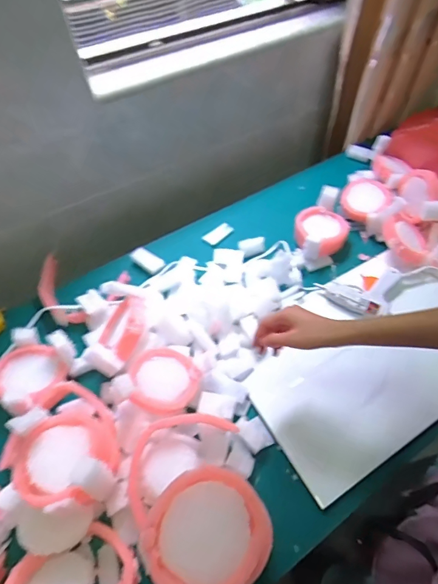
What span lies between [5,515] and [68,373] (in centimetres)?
20.1

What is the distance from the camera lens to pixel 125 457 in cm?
57.4

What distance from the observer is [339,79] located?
900mm

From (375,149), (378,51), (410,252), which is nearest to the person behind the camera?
(410,252)

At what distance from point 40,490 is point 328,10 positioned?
3.202ft

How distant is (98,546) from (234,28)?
3.016 feet

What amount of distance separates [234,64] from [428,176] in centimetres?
44.1

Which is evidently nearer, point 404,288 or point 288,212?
point 404,288

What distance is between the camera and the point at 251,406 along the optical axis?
0.640m

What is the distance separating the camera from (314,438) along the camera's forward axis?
62.0 cm

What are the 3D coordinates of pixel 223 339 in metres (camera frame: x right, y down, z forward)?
(0.012, 0.081, 0.689)

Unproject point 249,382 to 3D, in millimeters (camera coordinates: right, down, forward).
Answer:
(53, 145, 648)

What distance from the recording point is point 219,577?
1.125ft

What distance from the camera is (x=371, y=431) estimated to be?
0.616 meters

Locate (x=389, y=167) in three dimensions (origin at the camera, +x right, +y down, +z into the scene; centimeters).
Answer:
(37.1, -26.8, 83.9)

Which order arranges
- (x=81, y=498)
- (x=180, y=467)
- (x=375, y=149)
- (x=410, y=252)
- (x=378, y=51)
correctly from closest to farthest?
(x=81, y=498) < (x=180, y=467) < (x=410, y=252) < (x=378, y=51) < (x=375, y=149)

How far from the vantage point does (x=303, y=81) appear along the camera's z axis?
37.74 inches

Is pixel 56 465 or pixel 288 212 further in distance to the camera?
pixel 288 212

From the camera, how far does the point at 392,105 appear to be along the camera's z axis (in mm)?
966

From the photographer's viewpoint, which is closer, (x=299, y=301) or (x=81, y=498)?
(x=81, y=498)

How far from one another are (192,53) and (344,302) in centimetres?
56.7

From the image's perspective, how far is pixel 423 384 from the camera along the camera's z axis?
61.3cm

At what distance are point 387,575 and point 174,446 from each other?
1.003ft
